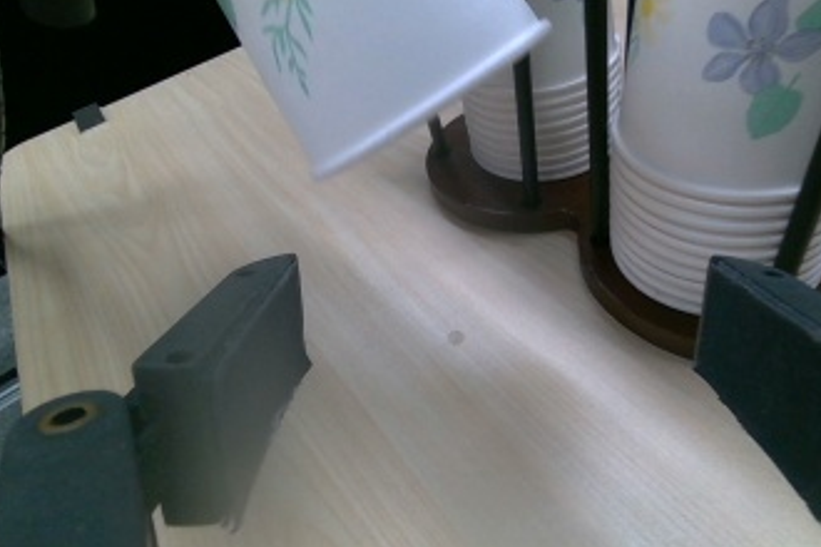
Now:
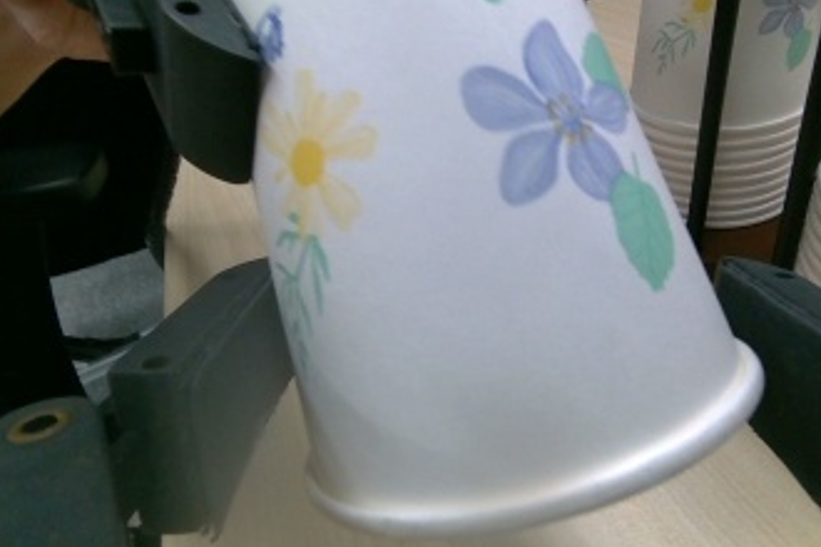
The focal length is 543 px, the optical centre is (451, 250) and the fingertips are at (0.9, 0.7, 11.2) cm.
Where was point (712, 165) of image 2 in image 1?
[533, 125]
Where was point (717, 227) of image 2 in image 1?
[547, 180]
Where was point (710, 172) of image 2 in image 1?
[532, 132]
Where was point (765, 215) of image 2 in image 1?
[578, 168]
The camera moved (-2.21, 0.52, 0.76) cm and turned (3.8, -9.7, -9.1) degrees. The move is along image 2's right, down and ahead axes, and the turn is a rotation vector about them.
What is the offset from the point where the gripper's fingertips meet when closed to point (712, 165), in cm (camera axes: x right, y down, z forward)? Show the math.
Match in image 1: (533, 125)
Lens distortion: small
With the camera's turn undone = (533, 125) rotated by (-3.8, 9.7, 9.1) degrees = (645, 180)
Shift in x = 645 - 712 = -67 px
Pixels from centre = 645 - 451 = 194 px
Depth = (focal length · move right - pixels from centre · move ahead) / shift = (543 · (-2.21) - 194 · 0.76) / (-67) = (-1200.03 - 147.44) / (-67) = -1347.47 / (-67) = 20.1 cm
Right of the camera = (x - centre x) · depth / focal length = (712 - 451) · 20.1 / 543 = 9.7 cm
Down from the camera = (y - centre y) · depth / focal length = (165 - 250) · 20.1 / 543 = -3.1 cm
Offset = (right, down, depth) - fingertips = (9.7, -3.1, 20.1) - (0.9, 0.7, 11.2) = (8.8, -3.8, 8.9) cm
Between the fingers? no
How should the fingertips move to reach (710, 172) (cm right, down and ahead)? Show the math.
Match in image 1: (532, 132)
Lens distortion: small
With the camera's turn undone = (532, 132) rotated by (-3.8, 9.7, 9.1) degrees = (643, 187)
Shift in x = 643 - 710 = -67 px
Pixels from centre = 643 - 451 = 192 px
Depth = (focal length · move right - pixels from centre · move ahead) / shift = (543 · (-2.21) - 192 · 0.76) / (-67) = (-1200.03 - 145.92) / (-67) = -1345.95 / (-67) = 20.1 cm
Right of the camera = (x - centre x) · depth / focal length = (710 - 451) · 20.1 / 543 = 9.6 cm
Down from the camera = (y - centre y) · depth / focal length = (172 - 250) · 20.1 / 543 = -2.9 cm
Offset = (right, down, depth) - fingertips = (9.6, -2.9, 20.1) - (0.9, 0.7, 11.2) = (8.7, -3.6, 8.9) cm
Between the fingers? no
